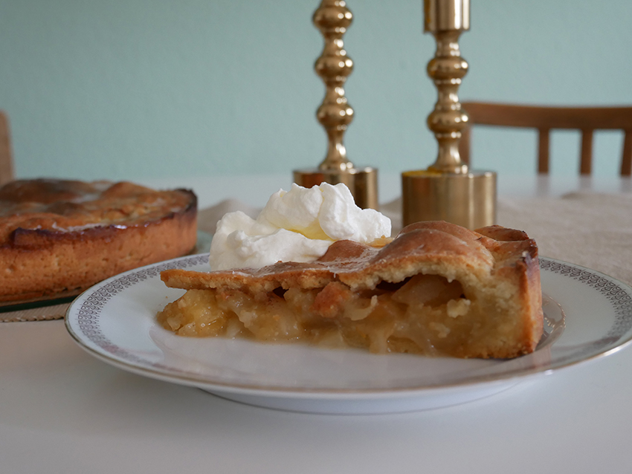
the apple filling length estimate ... 11.3cm
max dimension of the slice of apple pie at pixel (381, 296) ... 12.5cm
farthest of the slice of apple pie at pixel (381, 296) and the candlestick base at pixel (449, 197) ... the candlestick base
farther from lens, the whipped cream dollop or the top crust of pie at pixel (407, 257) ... the whipped cream dollop
